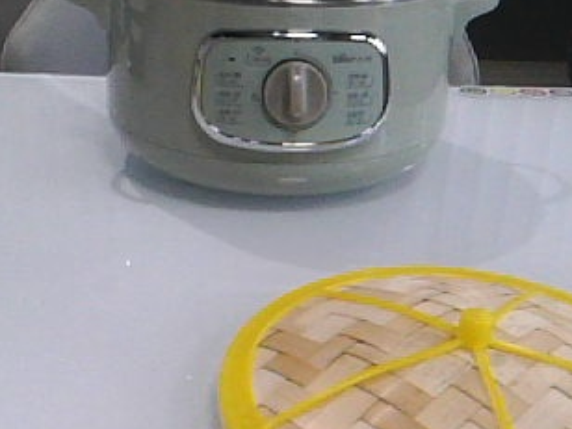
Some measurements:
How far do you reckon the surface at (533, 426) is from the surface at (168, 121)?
32.5 cm
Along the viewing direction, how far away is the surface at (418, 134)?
62.4 cm
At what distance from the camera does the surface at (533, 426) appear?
35.6 cm
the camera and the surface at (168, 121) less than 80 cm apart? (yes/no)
yes
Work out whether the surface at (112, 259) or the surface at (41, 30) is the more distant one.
the surface at (41, 30)
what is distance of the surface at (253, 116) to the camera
56.3 cm
